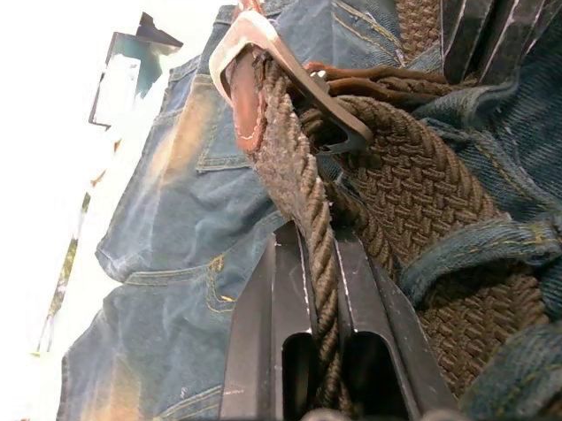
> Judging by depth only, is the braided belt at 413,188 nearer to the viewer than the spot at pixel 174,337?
Yes.
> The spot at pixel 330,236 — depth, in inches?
2.8 in.
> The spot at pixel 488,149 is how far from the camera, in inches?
4.2 in.
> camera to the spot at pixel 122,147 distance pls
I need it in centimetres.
61.2 cm.
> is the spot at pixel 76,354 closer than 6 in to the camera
No.
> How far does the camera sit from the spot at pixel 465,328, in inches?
3.1 in.
